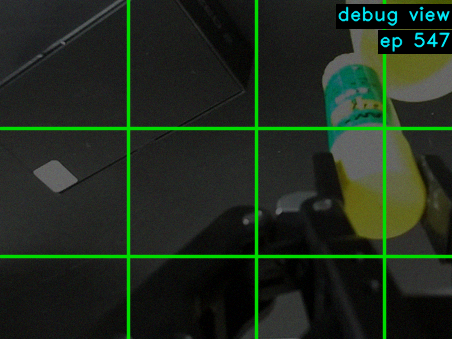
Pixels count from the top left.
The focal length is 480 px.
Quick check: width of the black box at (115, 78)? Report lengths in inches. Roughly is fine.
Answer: About 4 in.
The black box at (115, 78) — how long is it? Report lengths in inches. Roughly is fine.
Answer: It measures roughly 8 in.
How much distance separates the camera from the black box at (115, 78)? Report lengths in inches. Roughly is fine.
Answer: Depth: 14 in.
